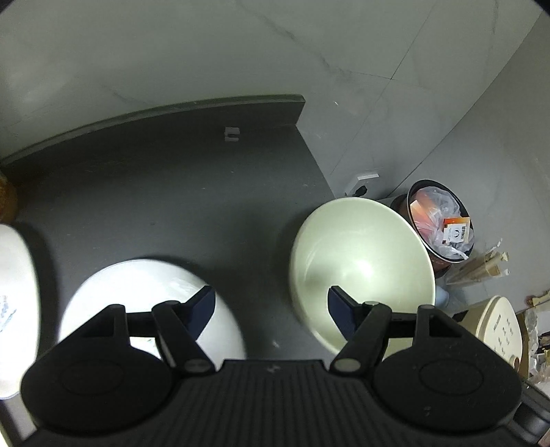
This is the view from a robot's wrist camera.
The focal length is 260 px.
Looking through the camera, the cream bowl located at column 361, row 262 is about 246 millimeters away.
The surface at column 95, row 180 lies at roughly 258 millimeters from the camera.
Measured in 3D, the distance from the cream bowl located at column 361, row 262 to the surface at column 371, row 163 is 433 millimeters.
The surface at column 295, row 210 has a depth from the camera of 298 millimeters.
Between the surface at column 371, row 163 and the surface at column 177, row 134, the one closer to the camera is the surface at column 177, row 134.
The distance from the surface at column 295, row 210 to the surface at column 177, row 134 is 181 millimeters.
